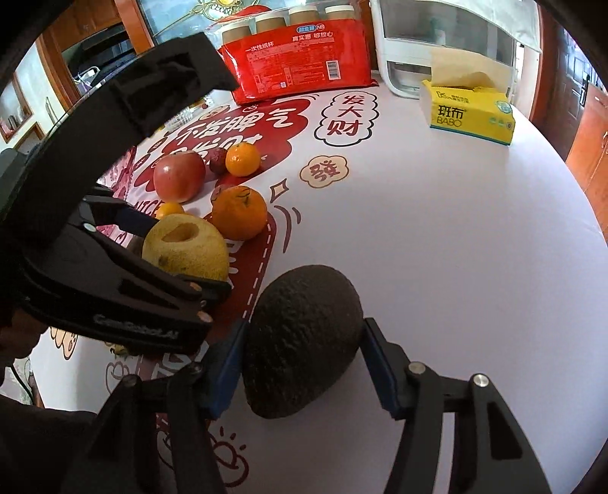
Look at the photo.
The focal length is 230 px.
Give me the width of the dark avocado at (x=307, y=319), please.
0.048 m
How long would a straight line from the dark avocado at (x=307, y=319) to the yellow tissue box at (x=467, y=117) be?
0.319 m
